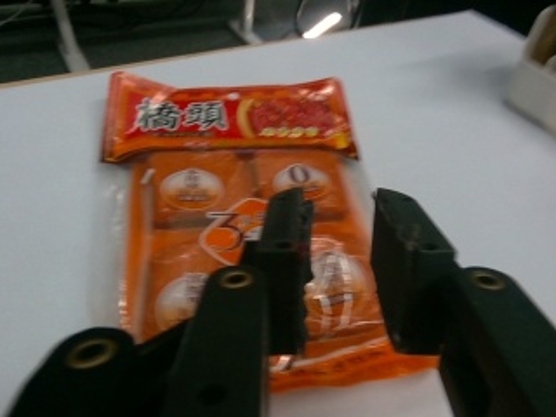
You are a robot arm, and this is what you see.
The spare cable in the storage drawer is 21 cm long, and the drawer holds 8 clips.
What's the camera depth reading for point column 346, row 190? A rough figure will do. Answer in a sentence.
In this image, the depth of point column 346, row 190 is roughly 10 inches.
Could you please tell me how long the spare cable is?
The spare cable is 21 cm long.
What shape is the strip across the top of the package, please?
The strip across the top is roughly rectangular, long and narrow.
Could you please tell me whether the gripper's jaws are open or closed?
The gripper's jaws are open, with a gap between them.
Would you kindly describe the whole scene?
A dark two-jawed gripper reaches over a pale tabletop where packaged goods in printed wrapping are lying. Part of a pale object is visible at the right edge, and the area beyond the table is dark with a bright light or reflection.
